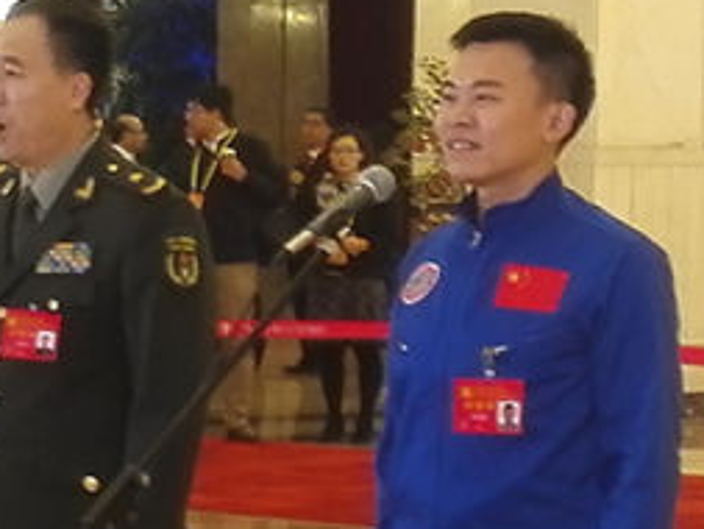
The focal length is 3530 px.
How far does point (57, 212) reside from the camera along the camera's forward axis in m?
5.60

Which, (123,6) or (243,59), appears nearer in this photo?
(243,59)

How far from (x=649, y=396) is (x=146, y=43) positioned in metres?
25.0

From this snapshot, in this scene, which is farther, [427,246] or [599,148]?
[599,148]

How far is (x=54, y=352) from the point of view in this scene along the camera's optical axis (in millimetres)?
5533

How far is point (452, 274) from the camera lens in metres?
4.84

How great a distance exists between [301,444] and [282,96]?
8.04m

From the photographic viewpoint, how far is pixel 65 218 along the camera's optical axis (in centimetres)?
559

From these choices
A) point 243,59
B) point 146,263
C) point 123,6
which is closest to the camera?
point 146,263

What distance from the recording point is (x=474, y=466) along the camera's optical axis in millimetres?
4714

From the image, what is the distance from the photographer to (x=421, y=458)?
479 cm

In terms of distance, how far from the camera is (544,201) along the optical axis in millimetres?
4810

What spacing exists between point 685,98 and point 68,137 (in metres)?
11.9

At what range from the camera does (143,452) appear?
533 centimetres

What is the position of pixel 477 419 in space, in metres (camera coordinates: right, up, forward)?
(0.17, -0.21, 4.71)

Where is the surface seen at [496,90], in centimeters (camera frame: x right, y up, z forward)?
(20, 24, 480)

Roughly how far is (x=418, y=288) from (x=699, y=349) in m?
11.0

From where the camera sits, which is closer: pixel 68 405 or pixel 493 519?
pixel 493 519

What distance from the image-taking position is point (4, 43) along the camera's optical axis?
5.58m

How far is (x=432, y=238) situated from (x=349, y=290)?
39.2ft

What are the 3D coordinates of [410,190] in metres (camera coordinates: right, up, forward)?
(0.30, 0.38, 18.07)

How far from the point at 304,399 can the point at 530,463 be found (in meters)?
15.0

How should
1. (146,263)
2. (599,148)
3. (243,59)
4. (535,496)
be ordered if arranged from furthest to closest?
(243,59) → (599,148) → (146,263) → (535,496)
